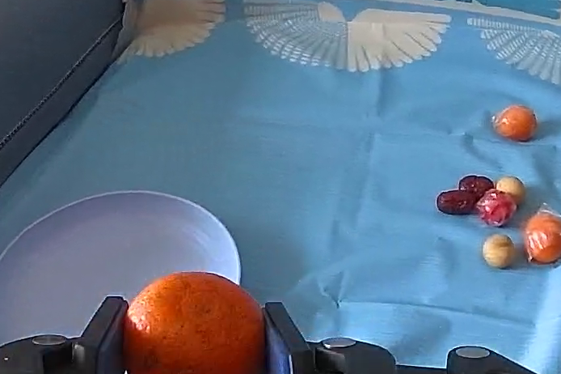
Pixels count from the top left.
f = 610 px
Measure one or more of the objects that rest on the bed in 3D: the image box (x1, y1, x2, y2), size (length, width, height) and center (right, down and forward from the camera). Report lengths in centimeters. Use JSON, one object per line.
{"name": "red wrapped candy", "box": [476, 188, 517, 227], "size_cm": [3.2, 2.1, 2.1], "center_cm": [18.4, 2.2, 49.1]}

